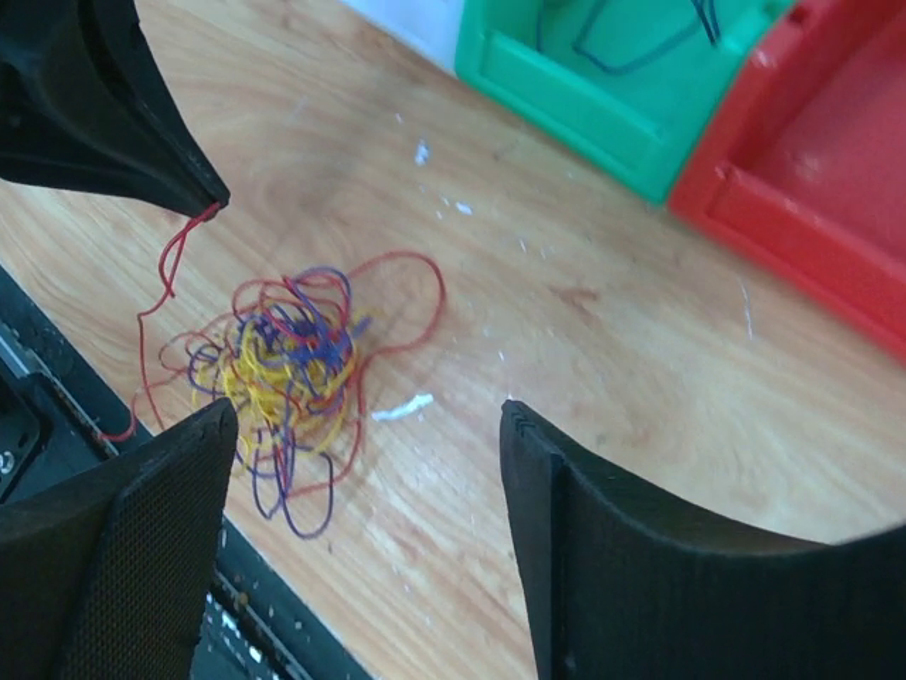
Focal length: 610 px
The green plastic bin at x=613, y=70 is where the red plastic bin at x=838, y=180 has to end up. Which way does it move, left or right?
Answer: left
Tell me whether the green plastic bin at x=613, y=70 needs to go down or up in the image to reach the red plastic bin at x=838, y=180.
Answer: down
